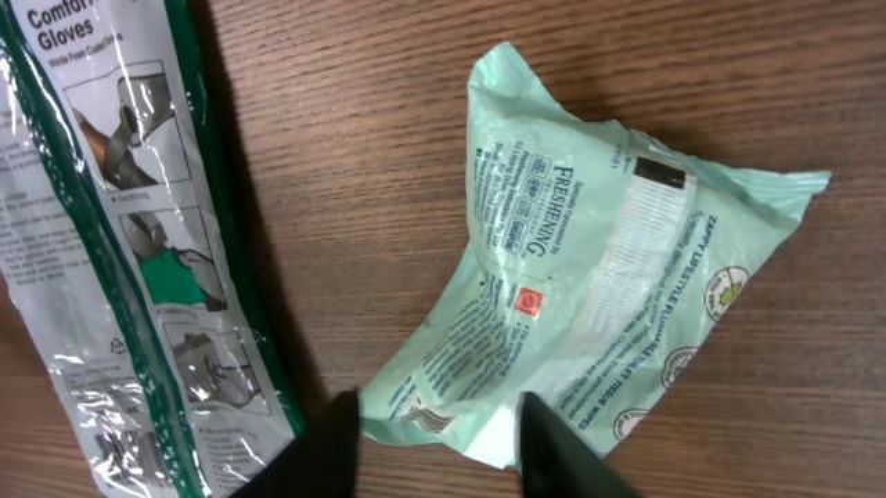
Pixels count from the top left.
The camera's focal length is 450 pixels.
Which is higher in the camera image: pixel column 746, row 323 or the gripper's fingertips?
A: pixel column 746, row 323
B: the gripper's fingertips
A: pixel column 746, row 323
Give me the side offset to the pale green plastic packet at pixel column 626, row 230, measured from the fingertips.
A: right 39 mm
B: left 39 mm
A: right 39 mm
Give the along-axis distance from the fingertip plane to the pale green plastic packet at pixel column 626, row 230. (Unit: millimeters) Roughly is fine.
14 mm
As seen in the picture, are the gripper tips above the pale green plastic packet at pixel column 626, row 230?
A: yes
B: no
B: no
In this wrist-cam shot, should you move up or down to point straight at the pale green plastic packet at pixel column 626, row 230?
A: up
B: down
A: up
